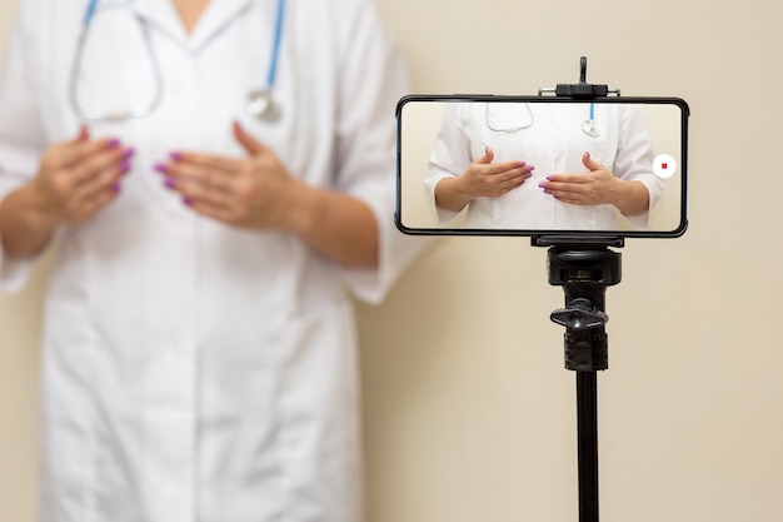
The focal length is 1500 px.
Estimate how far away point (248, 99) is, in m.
0.983
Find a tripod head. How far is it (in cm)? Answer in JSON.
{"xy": [584, 302], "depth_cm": 82.4}
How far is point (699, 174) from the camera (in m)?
1.123
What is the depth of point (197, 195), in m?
0.953
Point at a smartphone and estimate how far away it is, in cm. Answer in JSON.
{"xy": [543, 165], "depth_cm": 82.7}
